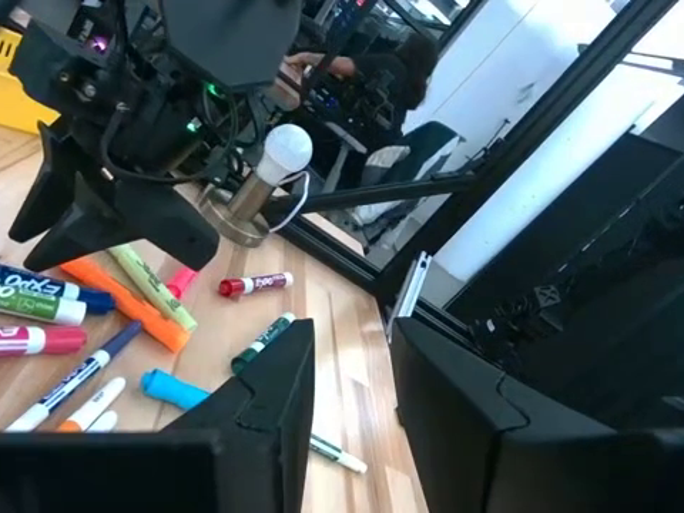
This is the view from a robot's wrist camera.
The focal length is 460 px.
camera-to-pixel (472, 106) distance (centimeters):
378.3
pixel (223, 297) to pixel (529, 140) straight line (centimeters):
46.0
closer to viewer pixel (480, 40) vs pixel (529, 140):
pixel (529, 140)
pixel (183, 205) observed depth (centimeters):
24.8
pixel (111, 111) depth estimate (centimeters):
24.6
